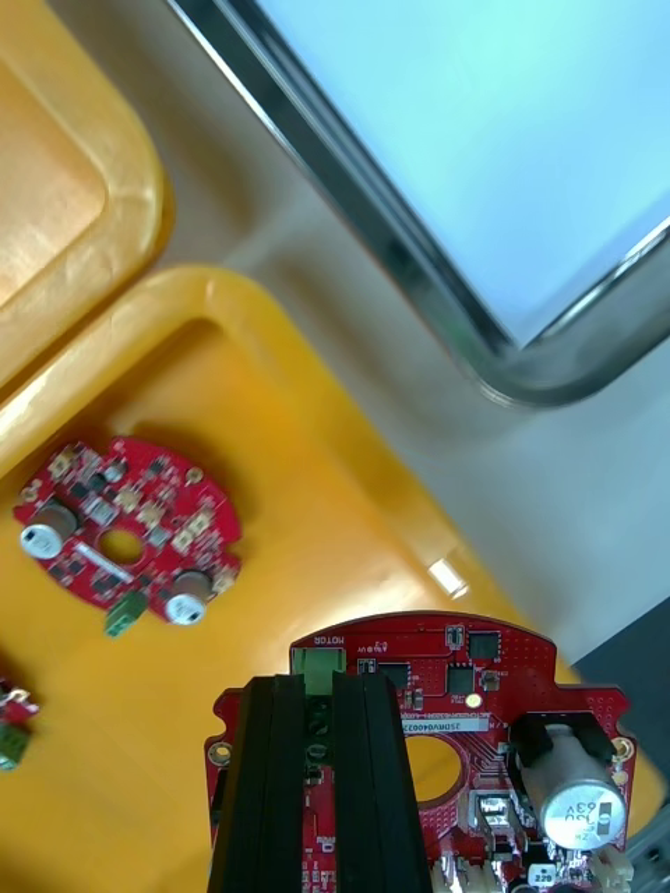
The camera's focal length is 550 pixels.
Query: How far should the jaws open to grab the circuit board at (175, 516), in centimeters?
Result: Probably around 8.6 centimeters.
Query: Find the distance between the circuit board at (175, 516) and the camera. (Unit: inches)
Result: Close to 8.8 inches.
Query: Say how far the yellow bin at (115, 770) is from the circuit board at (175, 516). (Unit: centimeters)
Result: Somewhere around 16.2 centimeters.
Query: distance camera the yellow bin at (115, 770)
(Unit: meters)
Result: Somewhere near 0.284 meters.
